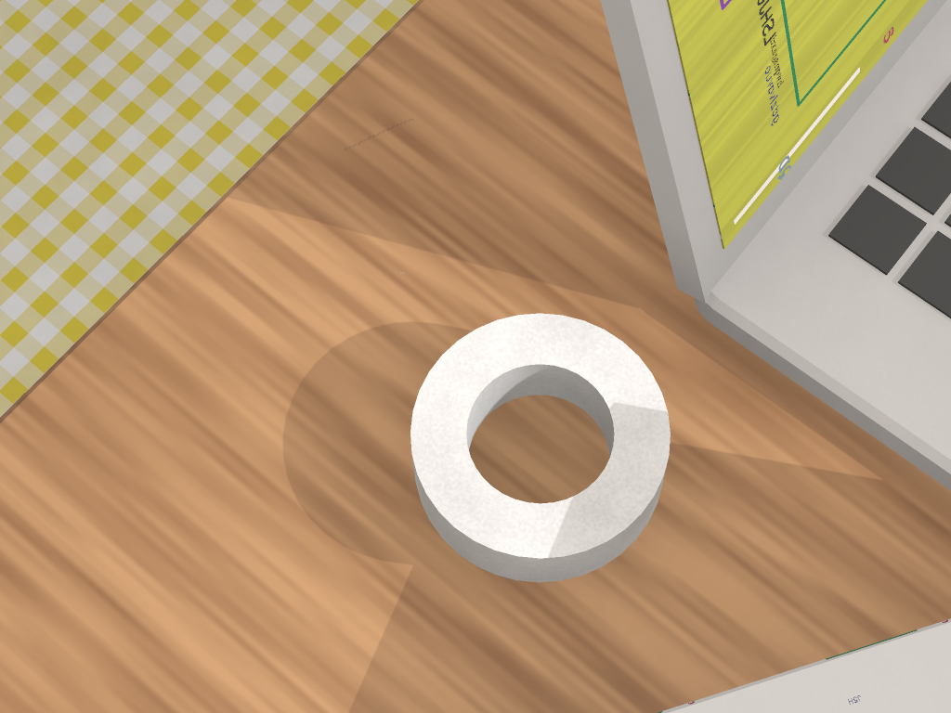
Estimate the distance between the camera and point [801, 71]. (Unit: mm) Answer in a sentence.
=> From the viewpoint of this photo, point [801, 71] is 444 millimetres away.
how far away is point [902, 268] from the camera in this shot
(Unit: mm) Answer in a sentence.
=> The camera's distance to point [902, 268] comes out to 464 millimetres.
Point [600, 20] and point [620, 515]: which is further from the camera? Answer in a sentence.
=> Of point [600, 20] and point [620, 515], the one with the larger depth is point [600, 20].
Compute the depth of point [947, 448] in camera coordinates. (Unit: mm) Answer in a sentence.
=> Point [947, 448] lies at roughly 447 millimetres from the camera.
